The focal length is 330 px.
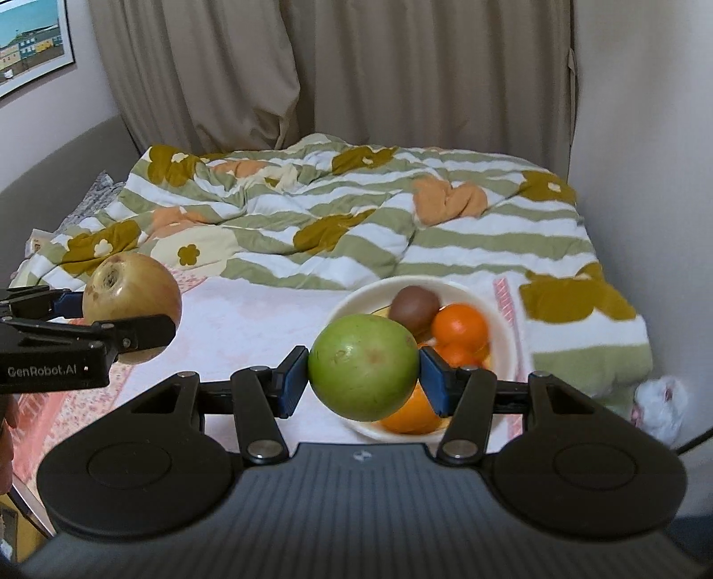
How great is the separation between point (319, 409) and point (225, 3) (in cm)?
143.9

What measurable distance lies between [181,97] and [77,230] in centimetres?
79.2

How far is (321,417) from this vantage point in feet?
0.976

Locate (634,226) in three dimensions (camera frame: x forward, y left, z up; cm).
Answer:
(66.9, -74.5, 12.9)

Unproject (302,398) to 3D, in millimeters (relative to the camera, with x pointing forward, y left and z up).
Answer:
(315, 59, -125)

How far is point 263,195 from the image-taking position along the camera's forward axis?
962mm

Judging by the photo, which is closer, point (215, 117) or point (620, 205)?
point (620, 205)

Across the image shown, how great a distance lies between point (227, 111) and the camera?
124.2cm

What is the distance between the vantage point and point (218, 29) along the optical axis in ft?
3.304

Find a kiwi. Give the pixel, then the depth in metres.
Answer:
(415, 305), 0.341 metres

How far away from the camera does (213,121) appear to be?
127.7cm

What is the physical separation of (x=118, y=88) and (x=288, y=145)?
3.389 ft

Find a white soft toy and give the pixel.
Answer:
(660, 408)

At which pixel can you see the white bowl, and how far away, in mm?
[506,325], 315 mm

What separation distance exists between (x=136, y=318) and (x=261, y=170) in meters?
1.066

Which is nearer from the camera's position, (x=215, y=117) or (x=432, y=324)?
(x=432, y=324)

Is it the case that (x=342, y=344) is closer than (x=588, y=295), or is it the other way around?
(x=342, y=344)

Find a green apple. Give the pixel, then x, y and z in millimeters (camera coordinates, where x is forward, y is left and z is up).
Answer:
(363,366), at (118, -1, -34)

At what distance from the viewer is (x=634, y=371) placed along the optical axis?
378 mm

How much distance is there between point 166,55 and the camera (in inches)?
42.89

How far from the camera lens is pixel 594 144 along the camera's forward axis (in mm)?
849
